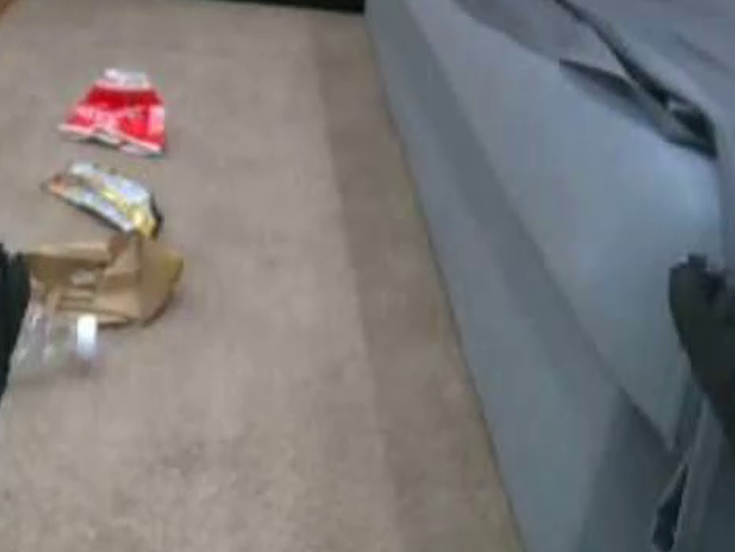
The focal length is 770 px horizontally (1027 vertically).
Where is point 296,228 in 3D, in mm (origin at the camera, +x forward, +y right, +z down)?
(1026, -99, -49)

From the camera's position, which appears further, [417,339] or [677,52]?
[417,339]

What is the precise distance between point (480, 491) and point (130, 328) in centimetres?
38.3

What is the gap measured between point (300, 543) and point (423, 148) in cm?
54.9

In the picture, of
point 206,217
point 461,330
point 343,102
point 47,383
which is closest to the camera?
point 47,383

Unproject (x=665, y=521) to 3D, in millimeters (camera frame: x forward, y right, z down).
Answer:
(473, 174, 109)

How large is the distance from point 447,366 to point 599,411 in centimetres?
31.7

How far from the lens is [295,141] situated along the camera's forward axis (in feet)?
4.090

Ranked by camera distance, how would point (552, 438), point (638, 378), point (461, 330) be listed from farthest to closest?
point (461, 330) > point (552, 438) > point (638, 378)

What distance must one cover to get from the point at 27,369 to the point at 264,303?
273 mm

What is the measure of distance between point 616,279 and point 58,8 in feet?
4.856

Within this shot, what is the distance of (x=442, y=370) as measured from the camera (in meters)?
0.829

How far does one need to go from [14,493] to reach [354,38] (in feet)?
4.185

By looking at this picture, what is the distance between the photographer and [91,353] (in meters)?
0.717

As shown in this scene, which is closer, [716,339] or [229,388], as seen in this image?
[716,339]

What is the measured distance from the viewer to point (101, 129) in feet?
3.723

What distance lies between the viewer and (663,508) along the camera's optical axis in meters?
0.473

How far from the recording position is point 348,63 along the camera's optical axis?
159.2 cm

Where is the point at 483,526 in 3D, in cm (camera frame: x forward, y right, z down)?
(66.5, 9.6, 16.0)

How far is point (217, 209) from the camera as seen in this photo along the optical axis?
1.033 meters

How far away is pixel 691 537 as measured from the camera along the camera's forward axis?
46.0 centimetres

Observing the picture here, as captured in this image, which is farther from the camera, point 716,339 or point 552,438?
point 552,438

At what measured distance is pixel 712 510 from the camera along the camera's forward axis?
1.488 feet
